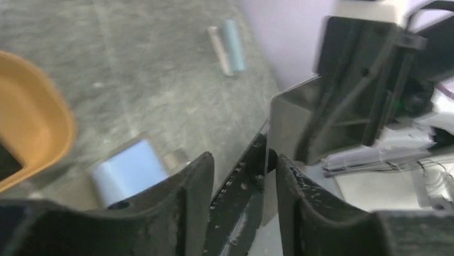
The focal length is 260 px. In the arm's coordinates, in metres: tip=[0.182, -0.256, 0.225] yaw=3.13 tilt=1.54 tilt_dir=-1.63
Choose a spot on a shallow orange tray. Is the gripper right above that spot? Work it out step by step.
Shallow orange tray: at (35, 120)
Where the gripper would land: (64, 216)
Error right in the image ~ -0.061 m
Error up in the image ~ 0.071 m
Image right, in the arm's axes = (cos(yaw), sin(yaw)) = (cos(3.13), sin(3.13)) = (-1.000, 0.012)
Image up, in the arm's axes = (-sin(yaw), cos(yaw)) = (-0.012, -1.000)
Move = error right * image right + error up * image up = -0.061 * (-1.000, 0.012) + 0.071 * (-0.012, -1.000) = (0.060, -0.072) m
Target = tip + move = (0.182, -0.256) + (0.060, -0.072) = (0.242, -0.328) m
Distance to move = sqrt(0.060**2 + (-0.072)**2) = 0.094 m
Lined up (within 0.02 m)? 0.094 >= 0.02, so no
